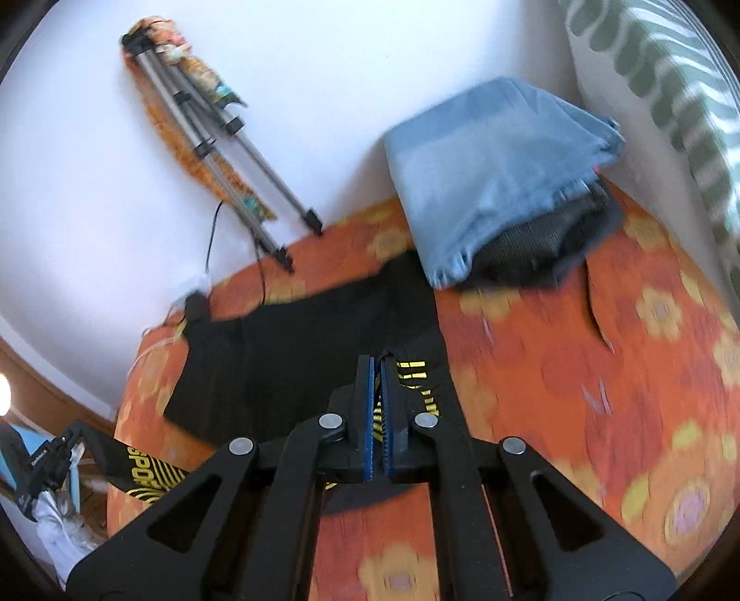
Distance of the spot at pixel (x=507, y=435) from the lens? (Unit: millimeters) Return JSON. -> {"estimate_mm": 189}
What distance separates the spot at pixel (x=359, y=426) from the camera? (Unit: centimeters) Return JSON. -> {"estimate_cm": 7.5}
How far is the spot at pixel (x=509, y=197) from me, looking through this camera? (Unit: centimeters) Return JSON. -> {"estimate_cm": 21.9}
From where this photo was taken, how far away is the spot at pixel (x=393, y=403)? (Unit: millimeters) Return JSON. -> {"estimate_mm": 83}
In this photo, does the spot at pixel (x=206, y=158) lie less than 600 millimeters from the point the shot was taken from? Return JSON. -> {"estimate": true}
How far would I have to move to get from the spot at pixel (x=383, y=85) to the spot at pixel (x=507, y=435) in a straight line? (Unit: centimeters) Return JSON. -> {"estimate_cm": 44.5}
